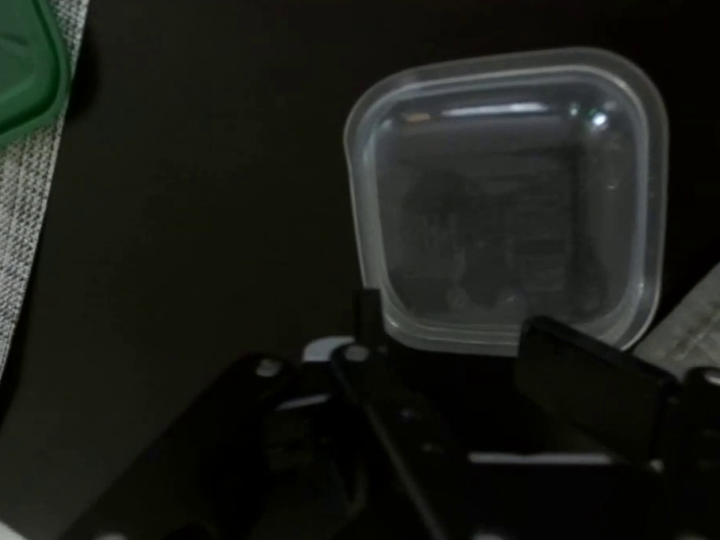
By my estimate, the lunchbox at 506,201 is 18.3 cm from the camera.
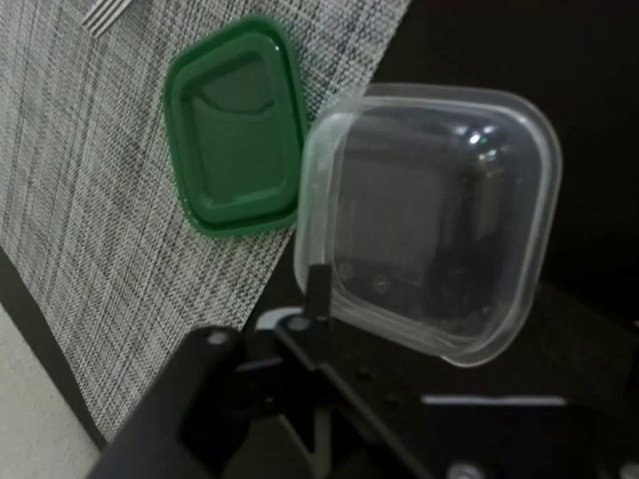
By my estimate, the lid at 238,133 is 22.8 cm from the camera.
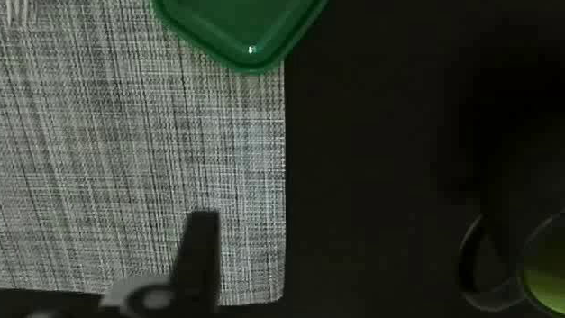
By my estimate, the point at 516,202 is 37.3 cm from the camera.
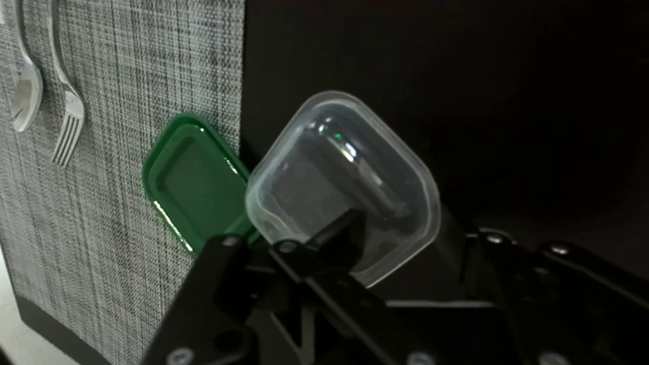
By my estimate, the fork at 71,114 is 28.6 cm from the camera.
